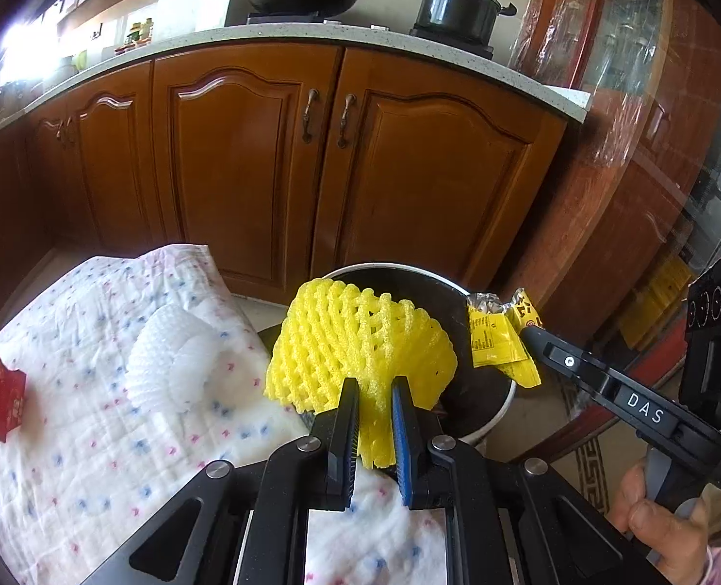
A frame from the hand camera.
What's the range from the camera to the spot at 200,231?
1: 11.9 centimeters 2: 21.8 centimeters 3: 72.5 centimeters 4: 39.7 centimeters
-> 3
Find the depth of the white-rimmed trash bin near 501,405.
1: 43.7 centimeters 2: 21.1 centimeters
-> 2
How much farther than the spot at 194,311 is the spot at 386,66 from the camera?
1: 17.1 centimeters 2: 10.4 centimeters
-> 1
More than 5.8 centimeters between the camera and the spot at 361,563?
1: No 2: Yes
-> 2
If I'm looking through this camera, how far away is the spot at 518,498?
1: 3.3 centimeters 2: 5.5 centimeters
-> 2
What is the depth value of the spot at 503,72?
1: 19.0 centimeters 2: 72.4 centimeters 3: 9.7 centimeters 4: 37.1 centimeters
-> 4
